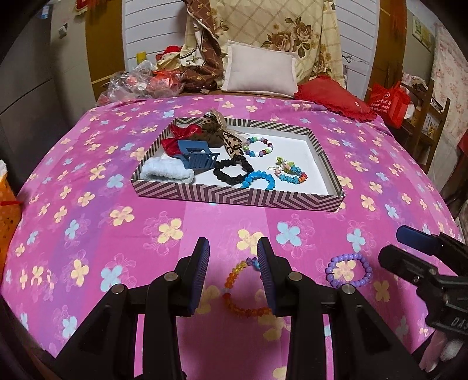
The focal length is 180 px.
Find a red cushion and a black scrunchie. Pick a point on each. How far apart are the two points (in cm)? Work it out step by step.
Red cushion: pixel (322, 90), depth ≈ 68.5 cm
Black scrunchie: pixel (241, 160), depth ≈ 31.4 cm
Gap across the image ≈ 61.1 cm
Depth gap = 68.5 − 31.4 = 37.1 cm
Distance = √(gap across the image² + depth gap²) = √(61.1² + 37.1²) = 71.5 cm
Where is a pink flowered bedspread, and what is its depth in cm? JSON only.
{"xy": [87, 235], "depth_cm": 20.8}
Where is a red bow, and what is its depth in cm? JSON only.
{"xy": [169, 144], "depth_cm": 33.5}
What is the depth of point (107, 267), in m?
0.18
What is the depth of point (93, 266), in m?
0.18
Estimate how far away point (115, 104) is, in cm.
59.9
